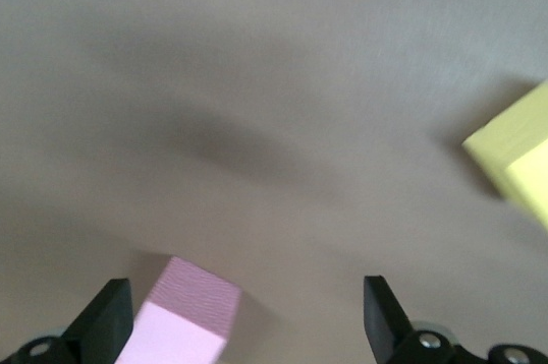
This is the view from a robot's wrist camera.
Reading the picture upward from its lower edge, which comes last, the yellow block at (x=535, y=150) or the pink block at (x=186, y=314)? Format: JSON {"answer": "the yellow block"}
To reach the pink block at (x=186, y=314) starting at the yellow block at (x=535, y=150), which would be the wrong way to move in the image, right or left? Format: JSON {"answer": "right"}
If a scanner swept across the photo starting from its right edge, which would it reach first, the pink block at (x=186, y=314) or the yellow block at (x=535, y=150)? Format: JSON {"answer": "the yellow block"}
